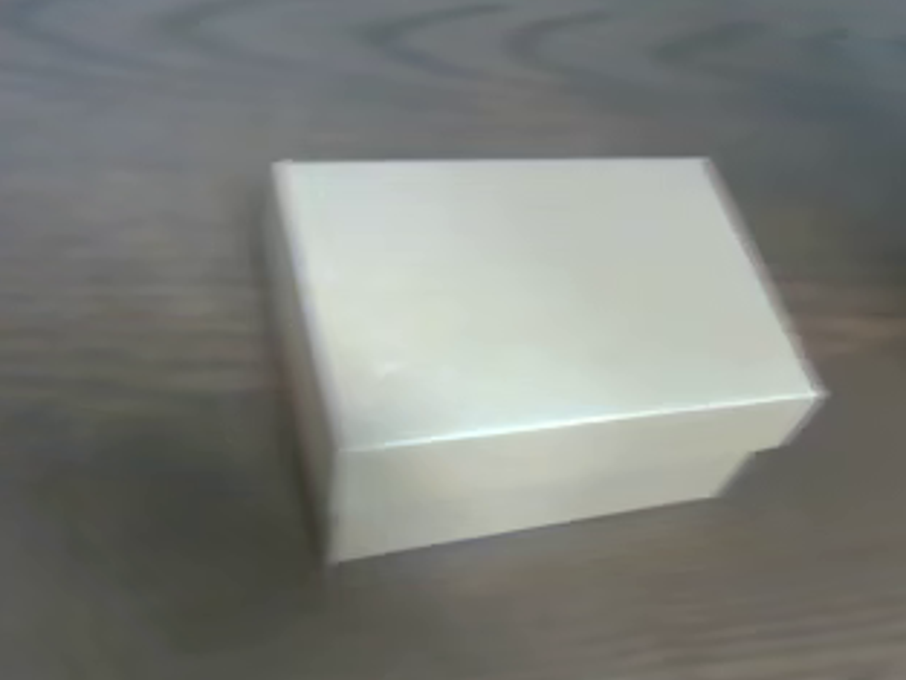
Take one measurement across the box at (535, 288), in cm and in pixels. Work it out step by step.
True span ≈ 15.8 cm
Edges: (514, 162), (575, 518)
Span in the image = √((575 − 514)² + (518 − 162)²) = 361 px
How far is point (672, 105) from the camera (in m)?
0.61
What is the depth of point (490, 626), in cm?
40.8
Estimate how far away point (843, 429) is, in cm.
51.9
